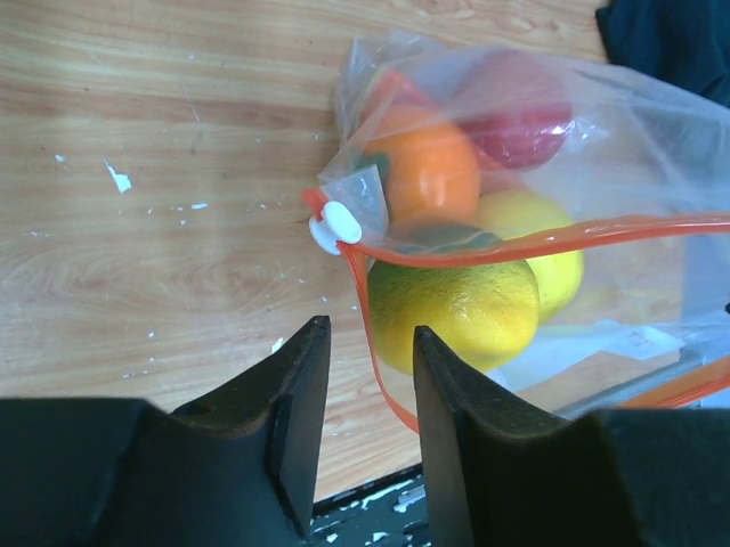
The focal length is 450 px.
<question>From this vantage point, how far off is the spot at pixel (432, 207)? Reply in plain English.</question>
<answer>Relative to the camera, the spot at pixel (432, 207) sits at a depth of 21.0 centimetres.</answer>
<question>At what distance from the camera does the spot at pixel (653, 24) appear? Reply in plain English.</question>
<answer>The estimated depth of the spot at pixel (653, 24) from the camera is 42.5 centimetres.</answer>
<question>Identify whichever of the spot at pixel (361, 45) and the spot at pixel (107, 381) lies farther from the camera. Reply in plain English.</question>
<answer>Depth comparison of the spot at pixel (361, 45) and the spot at pixel (107, 381): the farther is the spot at pixel (361, 45).</answer>
